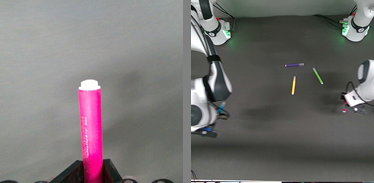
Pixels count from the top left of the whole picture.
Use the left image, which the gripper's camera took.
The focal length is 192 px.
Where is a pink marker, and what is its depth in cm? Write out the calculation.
Pixel: (91, 132)
Edge pixels: (82, 150), (102, 149)
Span in pixels = √((102 − 82)² + (150 − 149)²) = 20 px
Physical span ≈ 1.5 cm
Depth = focal length × physical span / span in pixels = 192 × 1.5 / 20 = 14.4 cm
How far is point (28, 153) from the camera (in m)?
0.235
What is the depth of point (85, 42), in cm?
21.0
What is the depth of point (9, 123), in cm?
22.3
